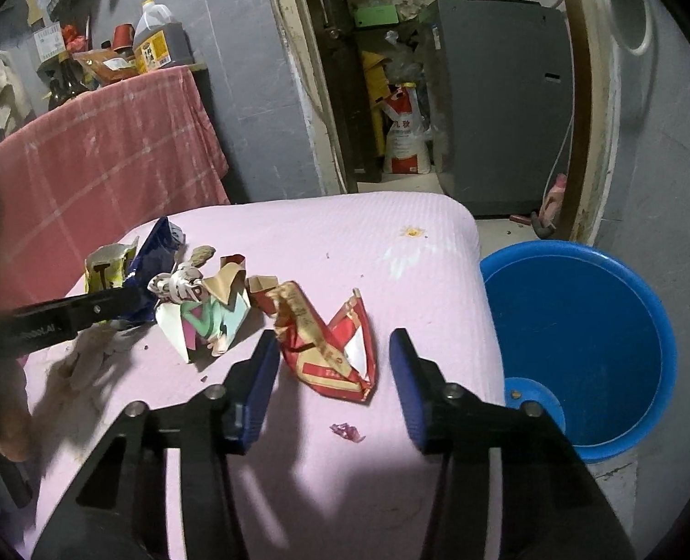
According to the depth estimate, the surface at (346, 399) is 110 mm from the camera.
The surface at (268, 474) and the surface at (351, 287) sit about 108 mm from each other.
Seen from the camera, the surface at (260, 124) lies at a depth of 565 mm.
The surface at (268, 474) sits 89 mm from the camera.
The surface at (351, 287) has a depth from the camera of 161 mm.
